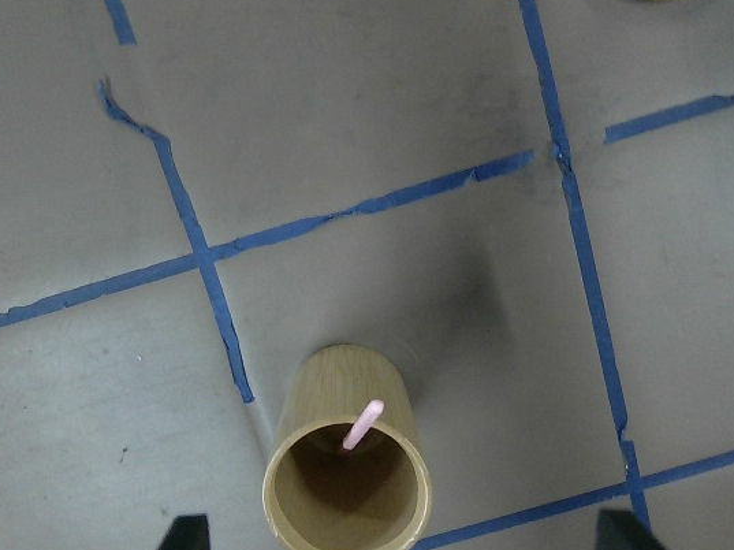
Whether the wooden cup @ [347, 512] is to the gripper's right.
no
Along the line the hand is pointing, how far ahead of the fingertips does the wooden cup lie? A rough figure will do.
approximately 19 cm
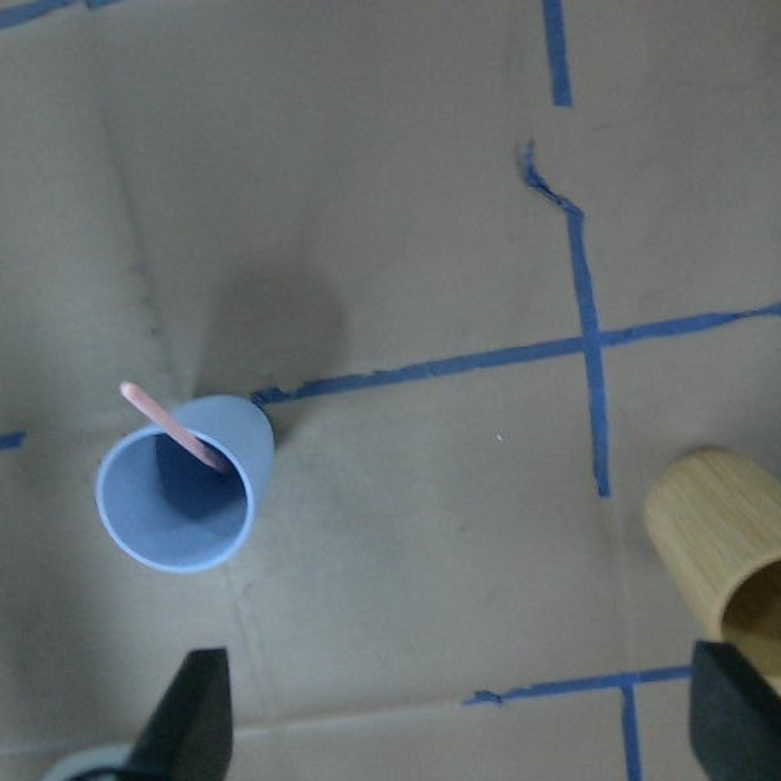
Whether the wooden cup is to the gripper's right.
yes
Along the line the hand is pointing, how far ahead of the fingertips does the wooden cup lie? A rough figure will do.
approximately 26 cm
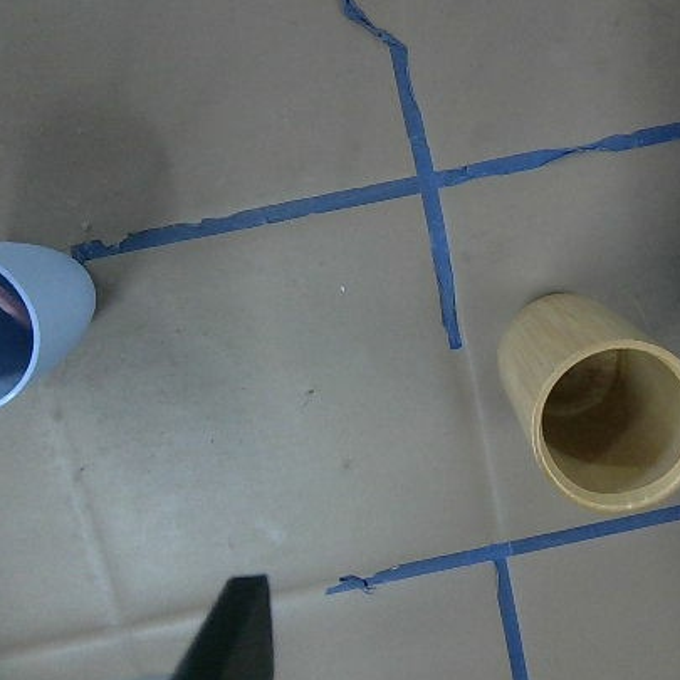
Whether the wooden cup @ [608, 408] is to the gripper's right.
yes
Along the line the hand is pointing, how far ahead of the fingertips does the wooden cup @ [608, 408] lie? A rough figure will do.
approximately 29 cm
